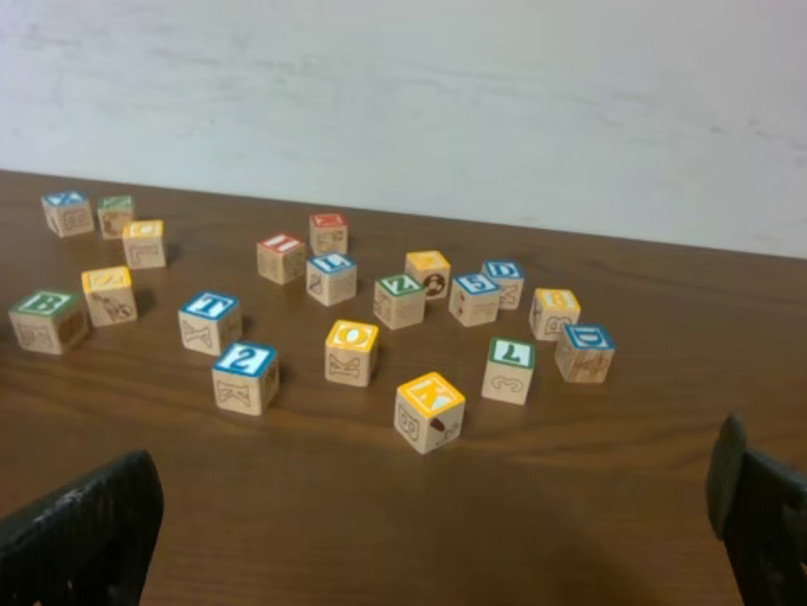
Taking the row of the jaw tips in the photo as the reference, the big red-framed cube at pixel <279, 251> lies above it.
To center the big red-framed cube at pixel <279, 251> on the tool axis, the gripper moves 13 centimetres left and 8 centimetres down.
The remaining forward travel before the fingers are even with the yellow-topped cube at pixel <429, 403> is 19 centimetres.
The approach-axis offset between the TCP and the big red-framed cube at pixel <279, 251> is 35 centimetres.
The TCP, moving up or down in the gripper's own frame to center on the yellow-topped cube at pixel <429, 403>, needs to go 11 centimetres down.
